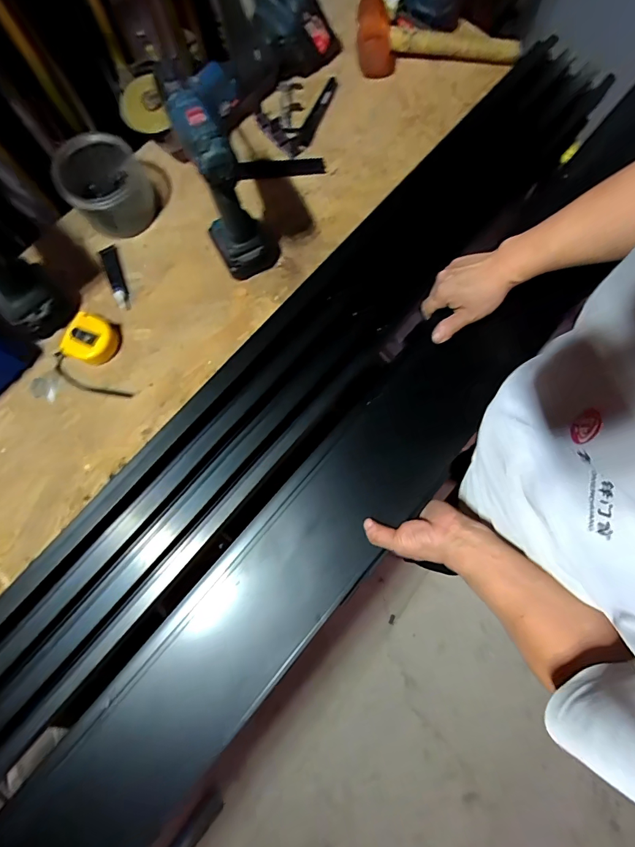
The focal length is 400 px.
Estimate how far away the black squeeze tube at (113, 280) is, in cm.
60.5
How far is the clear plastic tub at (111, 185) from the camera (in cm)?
60.3
